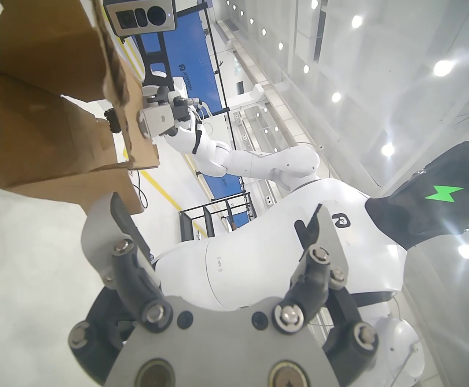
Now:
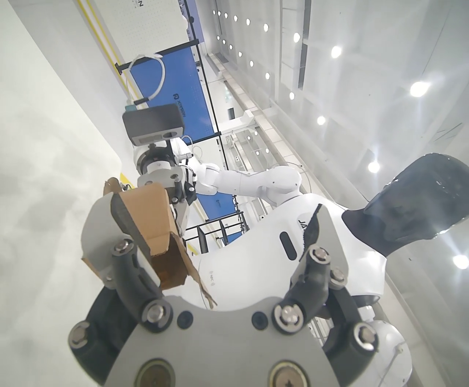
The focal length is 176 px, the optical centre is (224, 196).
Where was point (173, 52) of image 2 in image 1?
[179, 17]
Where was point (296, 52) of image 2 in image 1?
[313, 20]
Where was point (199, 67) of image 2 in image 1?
[207, 35]
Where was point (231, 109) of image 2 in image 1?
[240, 83]
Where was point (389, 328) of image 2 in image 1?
[404, 326]
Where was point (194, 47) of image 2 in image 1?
[202, 12]
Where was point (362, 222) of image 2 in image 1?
[387, 212]
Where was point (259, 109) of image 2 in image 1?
[270, 83]
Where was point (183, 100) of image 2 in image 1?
[189, 72]
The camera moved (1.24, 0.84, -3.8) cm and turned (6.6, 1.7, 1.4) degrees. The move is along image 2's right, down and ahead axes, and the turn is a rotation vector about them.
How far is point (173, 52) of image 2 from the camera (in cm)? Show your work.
Match in image 1: (179, 17)
Lens distortion: too large to triangulate
Depth ≈ 229.8 cm
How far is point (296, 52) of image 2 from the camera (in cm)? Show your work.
Match in image 1: (313, 20)
Lens distortion: too large to triangulate
Depth ≈ 422.2 cm
